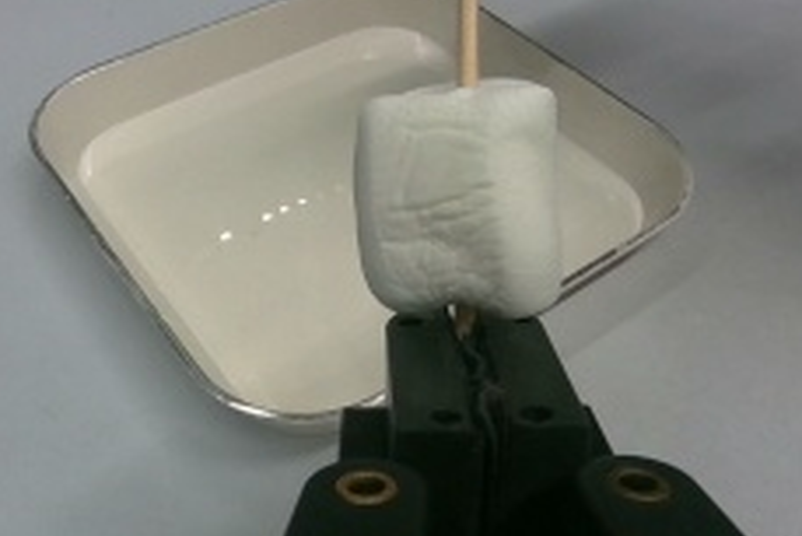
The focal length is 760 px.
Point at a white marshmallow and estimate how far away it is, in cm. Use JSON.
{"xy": [453, 145], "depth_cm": 9.1}
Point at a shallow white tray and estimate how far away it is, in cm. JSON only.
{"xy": [190, 138], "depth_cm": 24.3}
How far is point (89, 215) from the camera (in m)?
0.199
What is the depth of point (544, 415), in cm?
8.0
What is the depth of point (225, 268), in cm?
21.1
